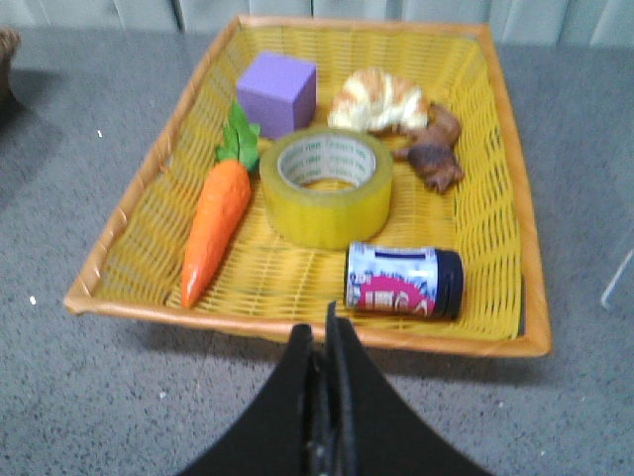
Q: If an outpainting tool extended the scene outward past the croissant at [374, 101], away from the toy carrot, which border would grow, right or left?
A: right
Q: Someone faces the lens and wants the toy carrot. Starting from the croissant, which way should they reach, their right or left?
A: right
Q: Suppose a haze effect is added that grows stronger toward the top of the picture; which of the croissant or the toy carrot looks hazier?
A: the croissant
